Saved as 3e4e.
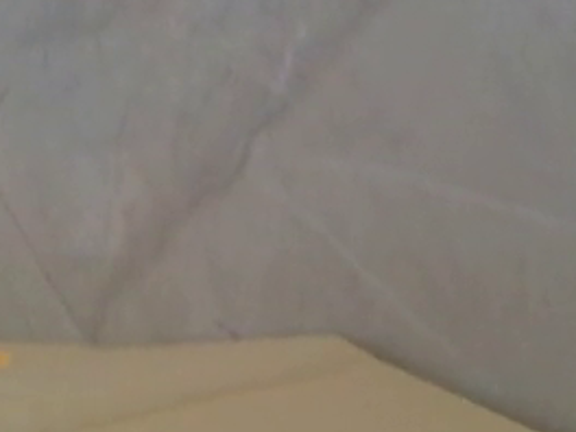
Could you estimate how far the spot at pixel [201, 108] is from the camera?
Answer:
116 mm
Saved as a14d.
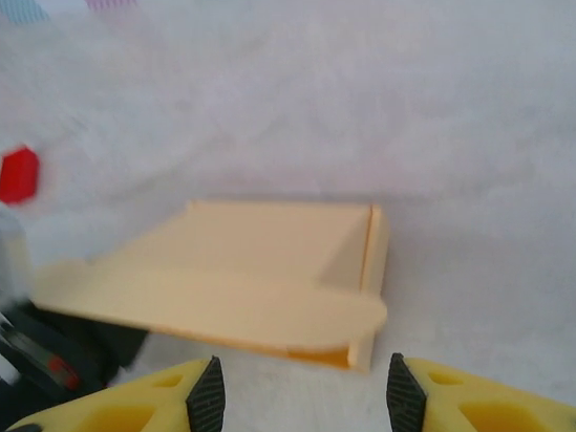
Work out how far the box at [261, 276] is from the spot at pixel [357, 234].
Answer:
71 mm
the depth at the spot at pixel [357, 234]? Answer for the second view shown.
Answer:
242 mm
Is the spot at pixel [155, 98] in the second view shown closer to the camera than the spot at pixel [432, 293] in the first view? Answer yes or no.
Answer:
no
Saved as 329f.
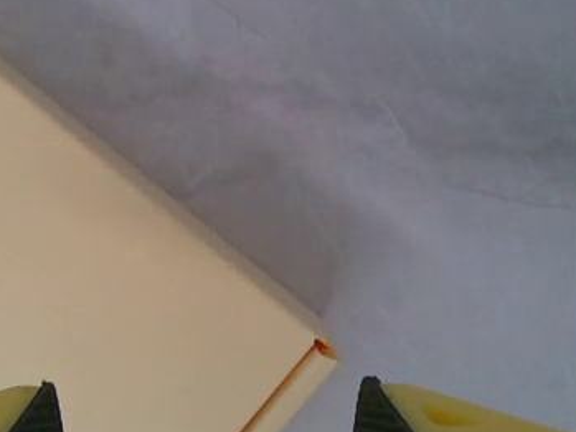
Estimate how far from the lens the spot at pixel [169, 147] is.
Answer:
189 mm
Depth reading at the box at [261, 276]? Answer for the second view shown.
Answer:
198 mm
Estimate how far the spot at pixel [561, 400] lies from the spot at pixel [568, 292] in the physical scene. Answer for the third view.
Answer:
30 mm
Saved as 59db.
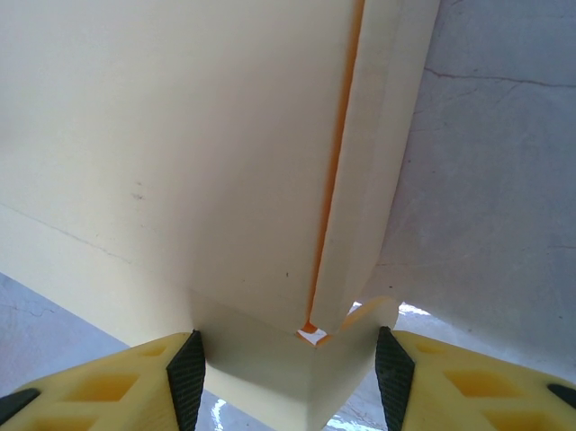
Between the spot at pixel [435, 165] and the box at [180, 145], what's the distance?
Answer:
63 mm
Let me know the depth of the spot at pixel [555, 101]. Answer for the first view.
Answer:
92 mm
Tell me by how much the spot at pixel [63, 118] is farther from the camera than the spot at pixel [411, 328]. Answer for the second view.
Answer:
252 mm
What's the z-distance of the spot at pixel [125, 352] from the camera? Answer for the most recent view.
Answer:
77 mm
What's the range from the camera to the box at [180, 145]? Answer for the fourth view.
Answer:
75 mm
